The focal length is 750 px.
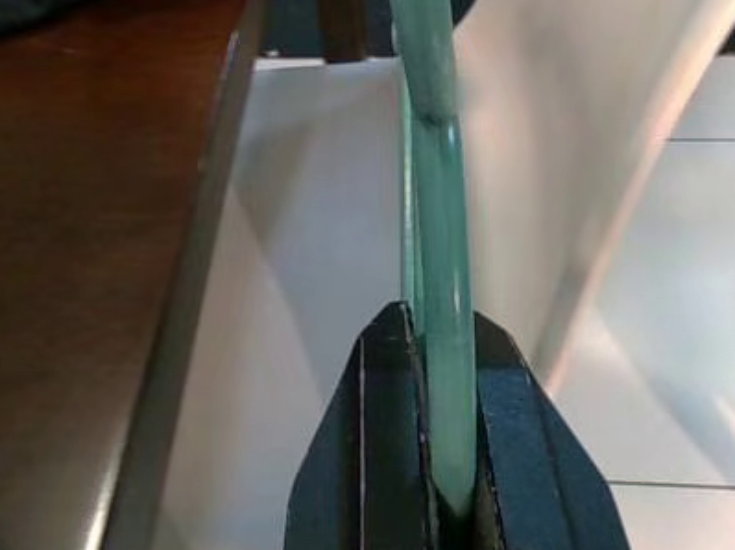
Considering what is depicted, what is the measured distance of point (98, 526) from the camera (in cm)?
16.2

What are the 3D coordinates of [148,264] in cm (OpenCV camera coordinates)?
(-6.0, -0.3, 20.3)

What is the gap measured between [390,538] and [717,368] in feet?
3.185

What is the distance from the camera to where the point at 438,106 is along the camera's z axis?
0.226 feet

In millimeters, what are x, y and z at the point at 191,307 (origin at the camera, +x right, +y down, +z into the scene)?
(-51, 9, 215)

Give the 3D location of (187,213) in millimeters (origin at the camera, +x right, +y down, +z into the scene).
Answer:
(-52, -18, 213)

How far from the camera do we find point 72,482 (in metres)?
0.170

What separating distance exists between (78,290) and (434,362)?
0.152 metres

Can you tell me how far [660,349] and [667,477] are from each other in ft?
0.566

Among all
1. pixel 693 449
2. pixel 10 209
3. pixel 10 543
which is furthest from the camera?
pixel 693 449

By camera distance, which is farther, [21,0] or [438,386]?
[21,0]

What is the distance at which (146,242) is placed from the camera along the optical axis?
8.17 inches

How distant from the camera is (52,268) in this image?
208 millimetres

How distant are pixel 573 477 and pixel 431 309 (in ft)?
0.070

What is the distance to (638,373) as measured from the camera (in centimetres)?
93.9

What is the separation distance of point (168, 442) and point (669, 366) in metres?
0.858

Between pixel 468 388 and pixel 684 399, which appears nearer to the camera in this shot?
pixel 468 388

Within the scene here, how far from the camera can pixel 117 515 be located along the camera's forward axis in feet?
0.559

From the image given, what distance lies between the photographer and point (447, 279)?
0.074 meters

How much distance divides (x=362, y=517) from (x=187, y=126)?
184 mm

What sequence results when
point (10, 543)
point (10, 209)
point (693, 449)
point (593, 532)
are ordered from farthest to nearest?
point (693, 449) → point (10, 209) → point (10, 543) → point (593, 532)

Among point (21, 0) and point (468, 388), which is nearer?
point (468, 388)

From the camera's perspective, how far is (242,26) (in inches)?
9.94
